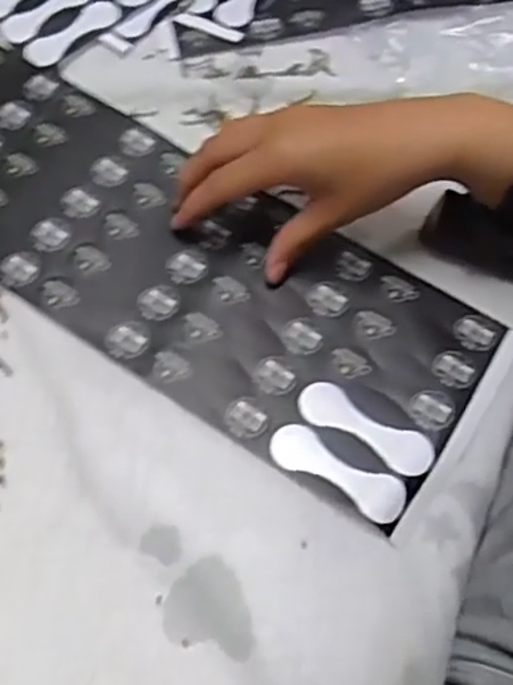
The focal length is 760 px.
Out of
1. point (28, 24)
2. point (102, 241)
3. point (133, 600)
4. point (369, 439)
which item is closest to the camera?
point (133, 600)

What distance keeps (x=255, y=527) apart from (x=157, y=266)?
0.161 meters

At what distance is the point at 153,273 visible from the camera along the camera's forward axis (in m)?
0.444

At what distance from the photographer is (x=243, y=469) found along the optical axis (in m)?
0.398

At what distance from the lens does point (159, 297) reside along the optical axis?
0.435 meters

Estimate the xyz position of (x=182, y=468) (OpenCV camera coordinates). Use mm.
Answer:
(-39, 65, 393)

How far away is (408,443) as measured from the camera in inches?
15.99

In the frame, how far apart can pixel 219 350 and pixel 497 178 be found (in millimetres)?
172

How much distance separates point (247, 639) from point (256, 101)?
1.083ft

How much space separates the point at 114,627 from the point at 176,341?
0.495ft

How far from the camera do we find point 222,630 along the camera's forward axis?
36.6 cm

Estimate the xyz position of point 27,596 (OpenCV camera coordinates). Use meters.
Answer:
(-0.112, 0.124, 0.367)

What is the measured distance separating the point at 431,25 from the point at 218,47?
0.484ft

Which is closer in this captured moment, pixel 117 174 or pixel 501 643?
pixel 501 643

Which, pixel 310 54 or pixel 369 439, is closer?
pixel 369 439

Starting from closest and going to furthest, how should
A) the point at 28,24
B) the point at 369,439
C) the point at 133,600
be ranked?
the point at 133,600, the point at 369,439, the point at 28,24

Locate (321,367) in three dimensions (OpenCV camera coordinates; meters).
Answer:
(0.036, 0.014, 0.425)

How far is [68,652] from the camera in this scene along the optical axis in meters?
0.358

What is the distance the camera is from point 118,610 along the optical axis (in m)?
0.368

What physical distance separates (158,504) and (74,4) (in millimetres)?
357

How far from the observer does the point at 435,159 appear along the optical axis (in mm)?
392

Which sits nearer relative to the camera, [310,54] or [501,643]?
[501,643]

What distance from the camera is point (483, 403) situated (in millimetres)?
422
